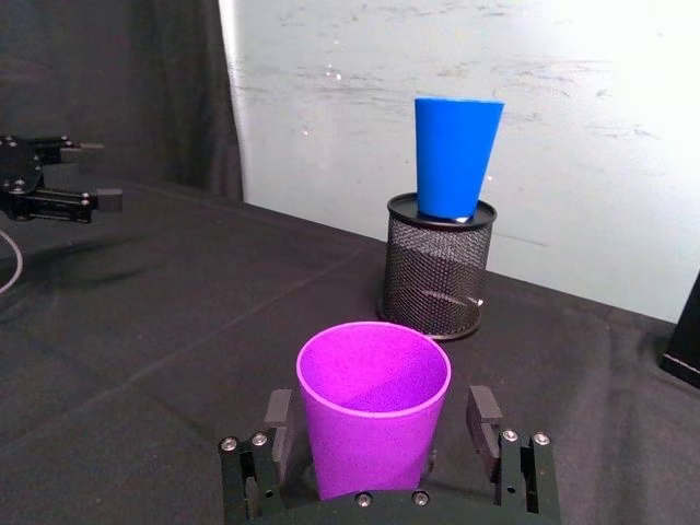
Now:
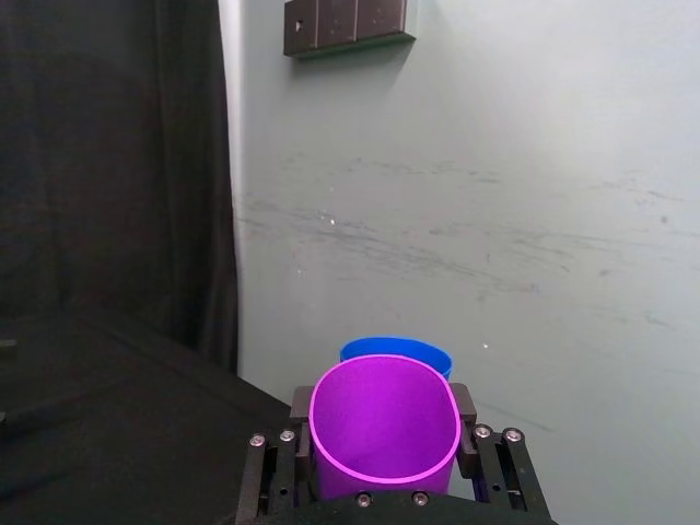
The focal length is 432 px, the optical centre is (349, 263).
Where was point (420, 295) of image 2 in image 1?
hidden
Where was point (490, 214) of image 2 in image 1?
[497, 49]
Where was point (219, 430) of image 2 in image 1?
[273, 241]
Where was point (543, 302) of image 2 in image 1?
[544, 129]
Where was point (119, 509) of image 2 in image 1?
[215, 282]
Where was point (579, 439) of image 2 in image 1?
[569, 247]
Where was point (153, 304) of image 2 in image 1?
[166, 173]
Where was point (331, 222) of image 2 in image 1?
[337, 77]
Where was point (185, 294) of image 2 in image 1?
[194, 164]
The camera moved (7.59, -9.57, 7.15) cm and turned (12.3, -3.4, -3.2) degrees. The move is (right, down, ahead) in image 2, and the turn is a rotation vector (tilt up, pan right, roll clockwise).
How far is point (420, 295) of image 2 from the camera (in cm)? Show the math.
In image 1: hidden, so can't triangulate
Depth by eye ≈ 70.4 cm
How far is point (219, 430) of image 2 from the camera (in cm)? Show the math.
In image 1: (273, 241)
Lens distortion: small
Corrected for the turn = (273, 241) rotated by (-12.3, 3.4, 3.2) degrees = (297, 331)
Shift in y = 331 − 430 = -99 px
Pixels from centre = 331 − 263 = 68 px
Depth = (focal length × move down − pixels from centre × move ahead) / shift = (432 × (-9.57) − 68 × 7.15) / (-99) = (-4134.24 − 486.2) / (-99) = -4620.44 / (-99) = 46.7 cm
